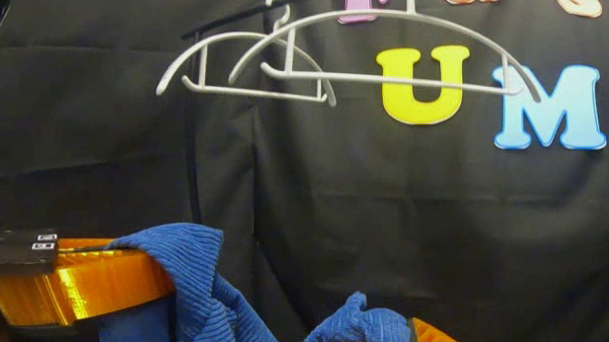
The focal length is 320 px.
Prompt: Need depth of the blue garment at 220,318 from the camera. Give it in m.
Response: 0.159 m

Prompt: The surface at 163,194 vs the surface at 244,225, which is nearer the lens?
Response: The surface at 163,194

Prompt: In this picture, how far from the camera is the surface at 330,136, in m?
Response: 1.093 m

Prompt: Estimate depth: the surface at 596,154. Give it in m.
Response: 0.618 m

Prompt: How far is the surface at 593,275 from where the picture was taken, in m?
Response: 0.595 m

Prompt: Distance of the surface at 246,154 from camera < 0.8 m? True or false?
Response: False

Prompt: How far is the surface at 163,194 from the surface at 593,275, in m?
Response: 1.358 m

